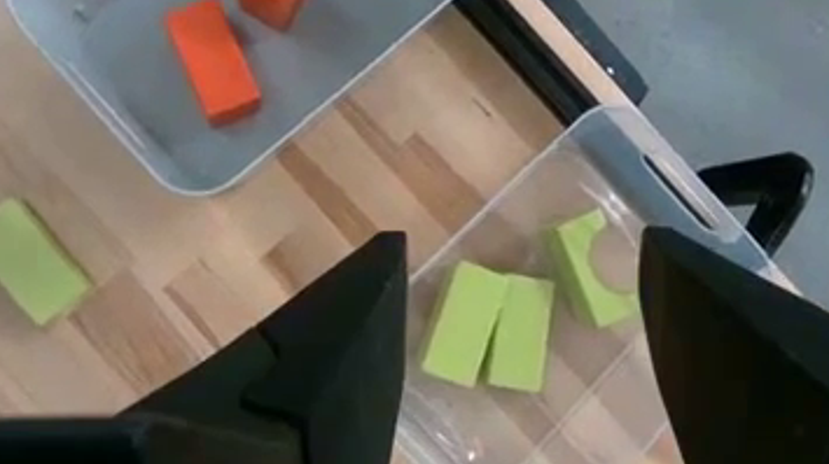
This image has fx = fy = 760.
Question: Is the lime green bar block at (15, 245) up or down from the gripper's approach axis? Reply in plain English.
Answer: You'd move down.

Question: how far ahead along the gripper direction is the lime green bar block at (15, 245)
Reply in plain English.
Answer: Looks like 0.245 metres.

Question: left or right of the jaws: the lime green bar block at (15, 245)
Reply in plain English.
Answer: From what I can see, left.

